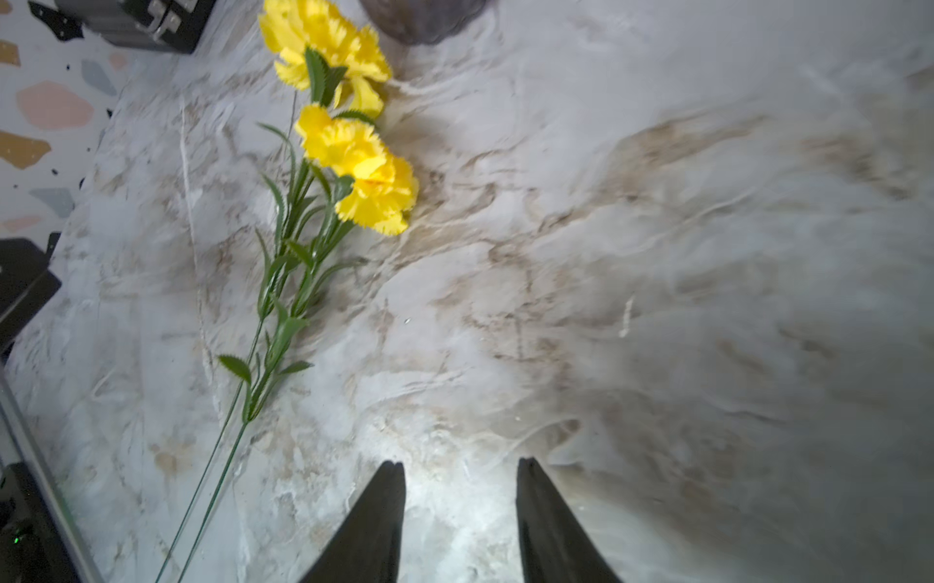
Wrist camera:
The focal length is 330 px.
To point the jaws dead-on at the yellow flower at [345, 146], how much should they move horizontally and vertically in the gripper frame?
The alignment correction needed for the yellow flower at [345, 146] in the end effector's frame is 5.6 cm to the left and 7.5 cm up.

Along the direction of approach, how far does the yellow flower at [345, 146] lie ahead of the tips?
Still 10.6 cm.

